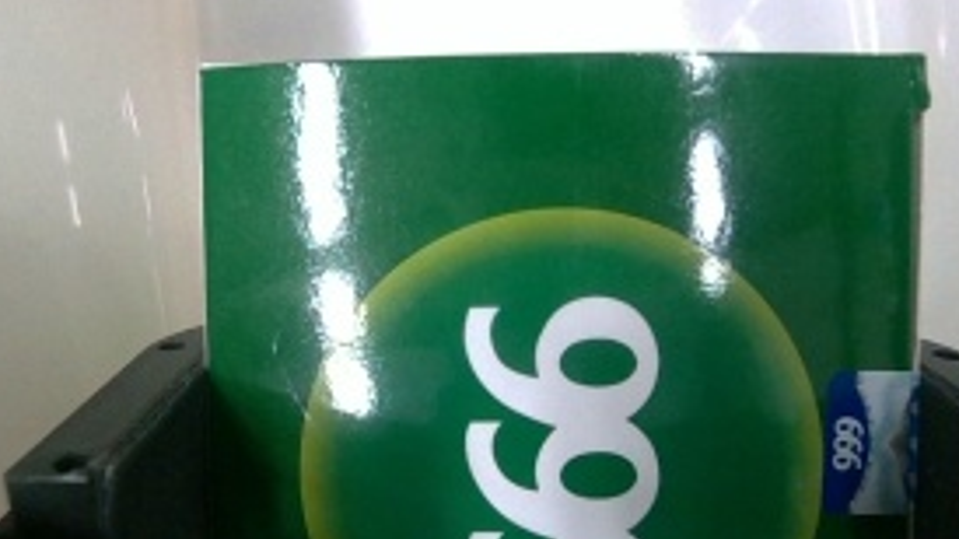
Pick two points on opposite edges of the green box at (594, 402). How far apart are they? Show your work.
True size ≈ 7.2 cm
Edge pixels: (225, 402), (904, 402)
Apparent size = 904 - 225 = 679 px
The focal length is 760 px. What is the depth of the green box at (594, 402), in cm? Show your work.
Distance = focal length · true size / apparent size = 760 · 7.2 / 679 = 8.1 cm
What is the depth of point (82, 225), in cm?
16.9
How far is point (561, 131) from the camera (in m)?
0.077
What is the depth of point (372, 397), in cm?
8.0
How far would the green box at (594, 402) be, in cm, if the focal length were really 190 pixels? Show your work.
Distance = focal length · true size / apparent size = 190 · 7.2 / 679 = 2.0 cm
